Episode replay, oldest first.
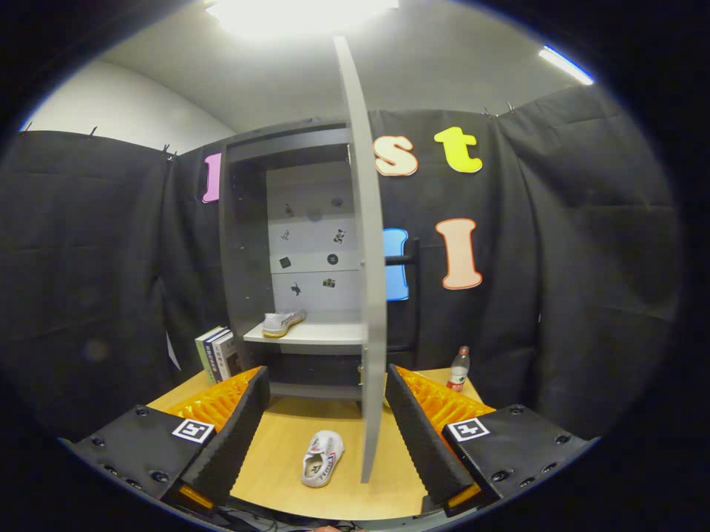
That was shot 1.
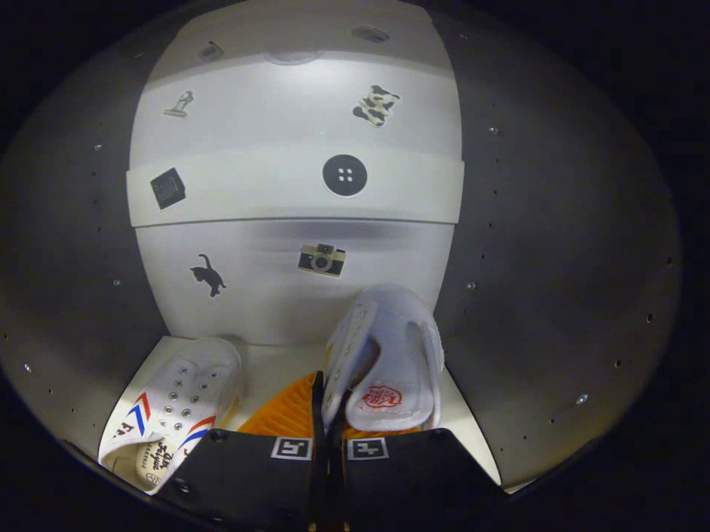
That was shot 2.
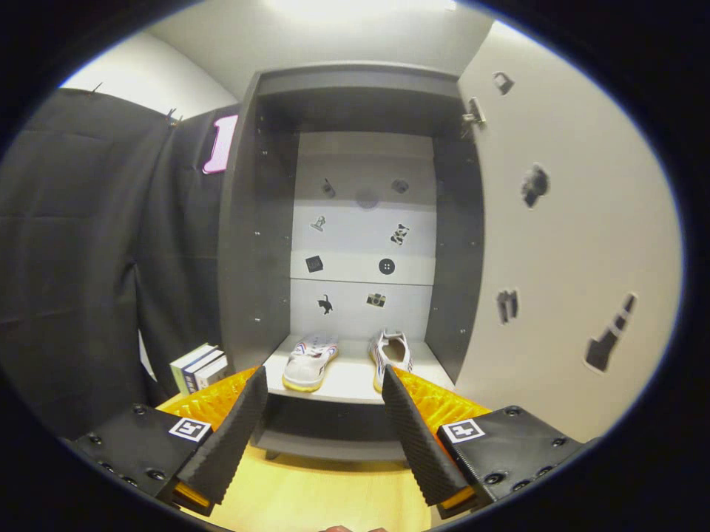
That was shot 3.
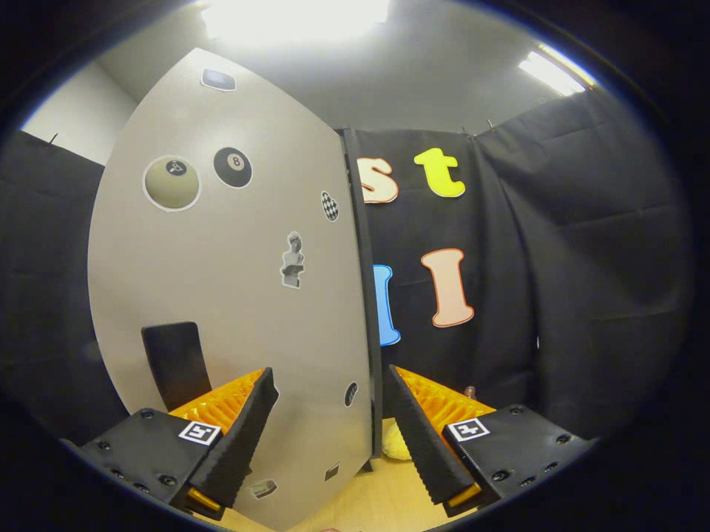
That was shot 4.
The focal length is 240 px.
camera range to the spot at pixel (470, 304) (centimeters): 76
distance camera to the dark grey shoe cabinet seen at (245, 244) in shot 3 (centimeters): 32
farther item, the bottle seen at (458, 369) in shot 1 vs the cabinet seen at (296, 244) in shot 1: cabinet
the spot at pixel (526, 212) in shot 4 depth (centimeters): 72
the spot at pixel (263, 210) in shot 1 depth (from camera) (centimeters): 78
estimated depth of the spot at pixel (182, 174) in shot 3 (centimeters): 62
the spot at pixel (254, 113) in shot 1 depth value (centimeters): 106
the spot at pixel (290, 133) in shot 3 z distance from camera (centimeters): 47
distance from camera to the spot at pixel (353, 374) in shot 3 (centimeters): 39
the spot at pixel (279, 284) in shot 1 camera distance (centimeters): 83
